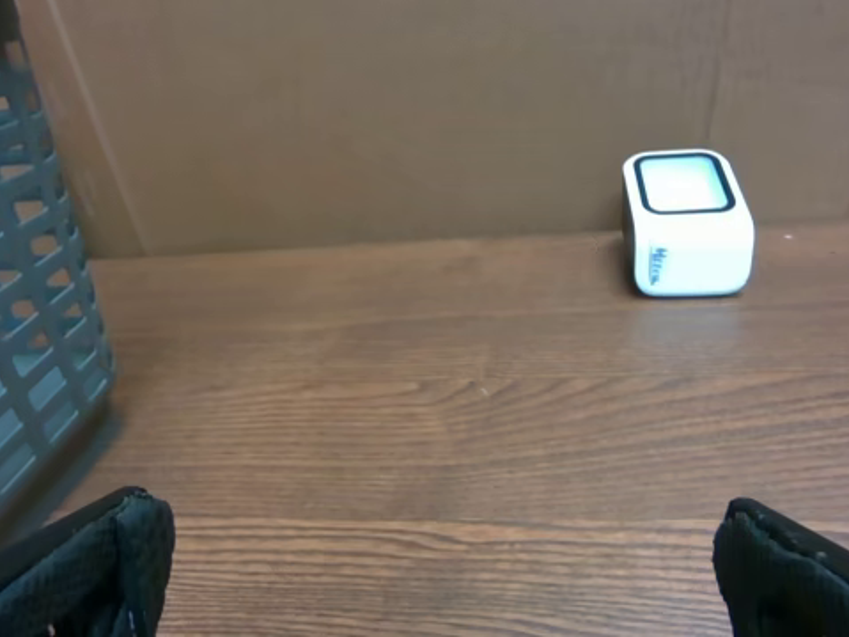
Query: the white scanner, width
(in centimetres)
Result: 9
